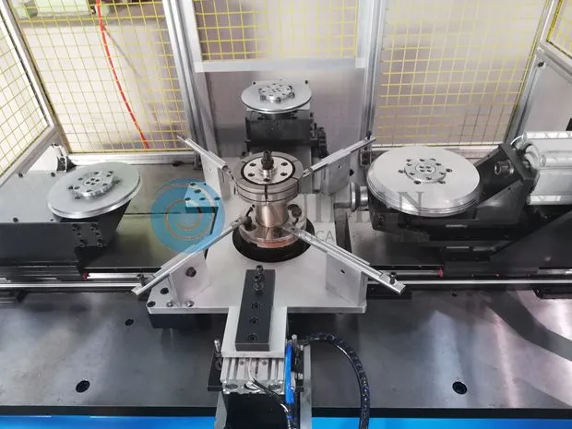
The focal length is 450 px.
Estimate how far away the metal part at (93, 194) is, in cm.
108.8
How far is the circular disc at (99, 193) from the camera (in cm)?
108.8
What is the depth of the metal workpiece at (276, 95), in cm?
135.2
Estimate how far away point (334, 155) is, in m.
1.232
